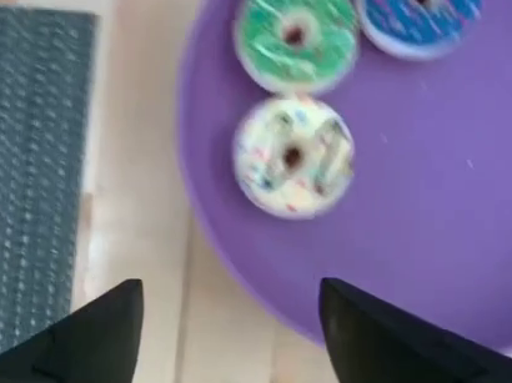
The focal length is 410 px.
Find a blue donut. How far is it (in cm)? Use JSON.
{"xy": [415, 29], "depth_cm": 15.8}
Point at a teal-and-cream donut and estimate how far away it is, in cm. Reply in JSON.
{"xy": [296, 35], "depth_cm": 15.4}
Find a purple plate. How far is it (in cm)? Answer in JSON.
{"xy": [457, 232], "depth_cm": 16.8}
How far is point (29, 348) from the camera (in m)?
0.068
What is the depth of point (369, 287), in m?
0.167
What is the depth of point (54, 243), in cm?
17.4
